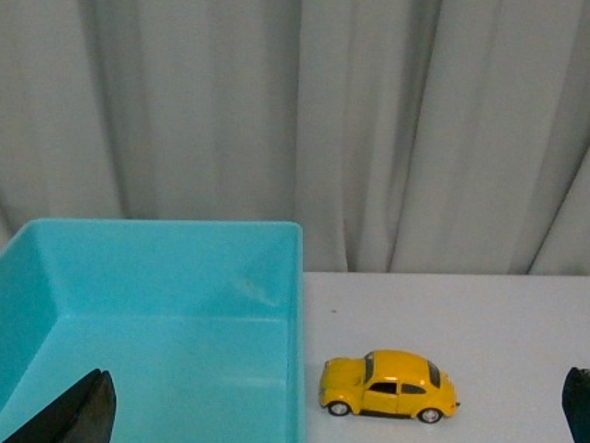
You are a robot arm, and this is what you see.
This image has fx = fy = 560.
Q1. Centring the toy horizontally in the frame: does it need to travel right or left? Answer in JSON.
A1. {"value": "left"}

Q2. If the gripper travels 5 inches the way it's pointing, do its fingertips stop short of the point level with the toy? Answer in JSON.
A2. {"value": true}

